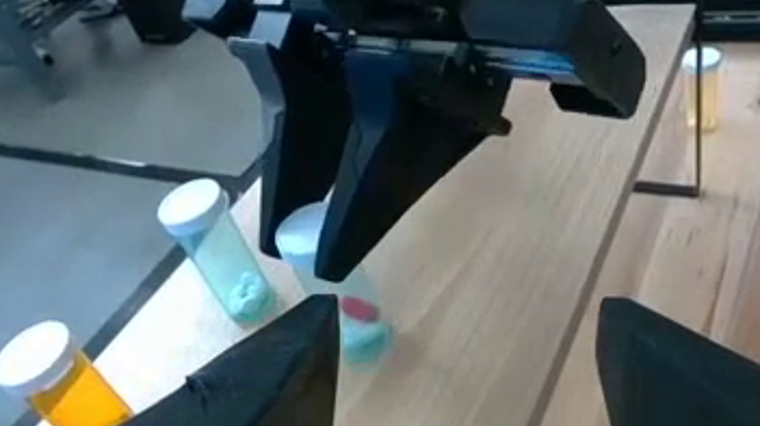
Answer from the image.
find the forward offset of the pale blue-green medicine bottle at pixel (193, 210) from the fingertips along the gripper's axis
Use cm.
16.0 cm.

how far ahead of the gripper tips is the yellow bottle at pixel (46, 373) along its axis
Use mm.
97 mm.

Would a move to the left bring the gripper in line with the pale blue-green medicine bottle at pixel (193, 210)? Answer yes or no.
Yes.

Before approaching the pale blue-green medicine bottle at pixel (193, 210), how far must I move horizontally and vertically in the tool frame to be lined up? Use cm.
Left: 9.8 cm / down: 3.9 cm.

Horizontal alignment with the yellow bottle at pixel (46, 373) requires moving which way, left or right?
Left.

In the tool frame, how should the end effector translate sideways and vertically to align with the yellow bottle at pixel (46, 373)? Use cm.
Left: 13.1 cm / down: 7.2 cm.

